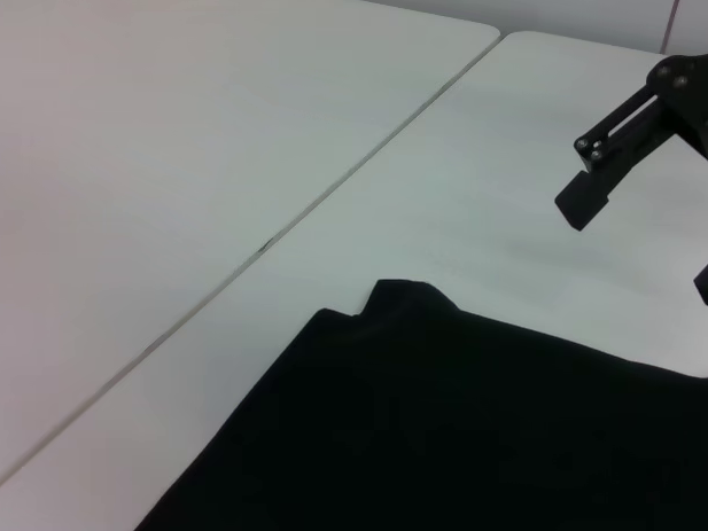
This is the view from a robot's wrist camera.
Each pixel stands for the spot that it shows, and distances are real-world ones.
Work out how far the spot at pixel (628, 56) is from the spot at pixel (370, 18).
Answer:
276 millimeters
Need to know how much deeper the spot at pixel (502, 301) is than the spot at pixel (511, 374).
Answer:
59 millimeters
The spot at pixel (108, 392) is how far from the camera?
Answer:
364 millimeters
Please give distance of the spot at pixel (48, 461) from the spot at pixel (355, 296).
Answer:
185 millimeters
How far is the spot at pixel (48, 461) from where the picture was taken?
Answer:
331 millimeters
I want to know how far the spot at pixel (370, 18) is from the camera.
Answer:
787 millimeters
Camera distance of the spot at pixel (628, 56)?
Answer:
709 millimeters
